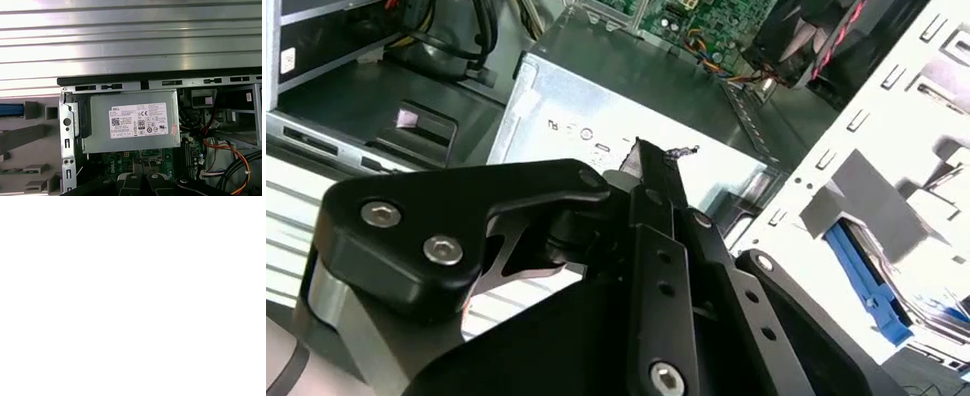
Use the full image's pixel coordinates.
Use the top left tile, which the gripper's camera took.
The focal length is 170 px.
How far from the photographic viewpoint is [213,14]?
39.1cm

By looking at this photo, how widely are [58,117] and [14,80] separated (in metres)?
0.137

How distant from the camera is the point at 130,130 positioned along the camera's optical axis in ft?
0.725

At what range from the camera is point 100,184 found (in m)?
0.101

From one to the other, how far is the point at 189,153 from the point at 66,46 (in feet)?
1.198

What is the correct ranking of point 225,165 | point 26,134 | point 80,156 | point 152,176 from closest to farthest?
point 152,176 → point 80,156 → point 26,134 → point 225,165

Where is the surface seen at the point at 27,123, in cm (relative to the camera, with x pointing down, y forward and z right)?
(5.6, 36.5, -22.9)

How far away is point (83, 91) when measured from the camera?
0.212 meters

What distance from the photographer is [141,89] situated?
21.4 cm

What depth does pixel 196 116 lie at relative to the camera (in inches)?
14.46

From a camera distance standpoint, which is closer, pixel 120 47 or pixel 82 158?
pixel 82 158

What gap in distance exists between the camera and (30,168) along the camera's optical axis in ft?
1.113

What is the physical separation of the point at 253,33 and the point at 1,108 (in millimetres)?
549

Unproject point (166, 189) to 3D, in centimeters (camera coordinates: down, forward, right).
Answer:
(5.2, 9.4, 2.0)

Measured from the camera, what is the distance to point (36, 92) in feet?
1.233

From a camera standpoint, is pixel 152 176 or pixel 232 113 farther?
pixel 232 113

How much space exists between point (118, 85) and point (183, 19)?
28.1 centimetres
